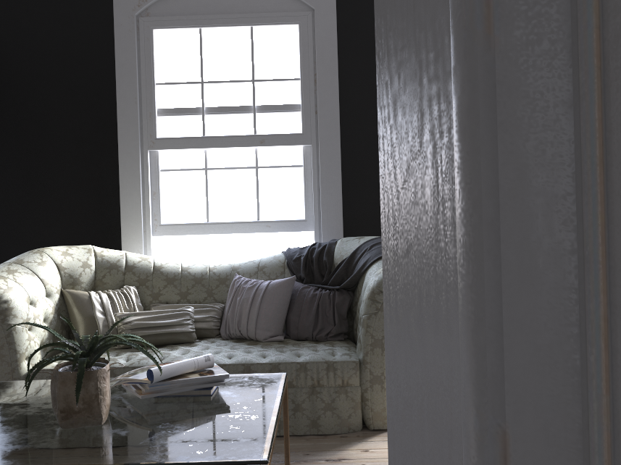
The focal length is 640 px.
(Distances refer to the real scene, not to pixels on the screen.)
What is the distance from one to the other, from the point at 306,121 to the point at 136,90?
4.70ft

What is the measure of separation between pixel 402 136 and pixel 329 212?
5.06m

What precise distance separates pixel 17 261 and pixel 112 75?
6.37 ft

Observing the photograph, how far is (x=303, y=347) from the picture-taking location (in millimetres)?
4168

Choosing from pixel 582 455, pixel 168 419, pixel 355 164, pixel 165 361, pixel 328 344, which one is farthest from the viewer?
pixel 355 164

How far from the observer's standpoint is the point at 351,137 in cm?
545

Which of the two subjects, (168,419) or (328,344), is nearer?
(168,419)

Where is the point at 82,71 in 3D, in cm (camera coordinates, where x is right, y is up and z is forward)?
(-193, 137, 547)

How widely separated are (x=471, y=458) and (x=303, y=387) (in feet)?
12.2

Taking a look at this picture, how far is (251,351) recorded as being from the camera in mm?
4073

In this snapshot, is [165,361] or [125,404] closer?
[125,404]

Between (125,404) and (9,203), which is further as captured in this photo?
(9,203)

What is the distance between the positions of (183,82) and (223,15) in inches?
25.5

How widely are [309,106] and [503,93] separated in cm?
524

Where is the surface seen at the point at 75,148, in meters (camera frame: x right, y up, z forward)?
(-2.00, 0.72, 5.47)

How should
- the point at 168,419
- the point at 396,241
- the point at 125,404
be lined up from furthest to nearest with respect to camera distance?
1. the point at 125,404
2. the point at 168,419
3. the point at 396,241

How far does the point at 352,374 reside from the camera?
3.79 meters

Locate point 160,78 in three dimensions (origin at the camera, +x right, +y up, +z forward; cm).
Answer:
(-125, 129, 538)

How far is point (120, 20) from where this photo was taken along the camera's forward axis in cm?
532

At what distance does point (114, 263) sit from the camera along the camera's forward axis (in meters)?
4.77

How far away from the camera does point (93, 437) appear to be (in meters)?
2.05

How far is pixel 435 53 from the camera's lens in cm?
23

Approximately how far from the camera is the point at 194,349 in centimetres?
416
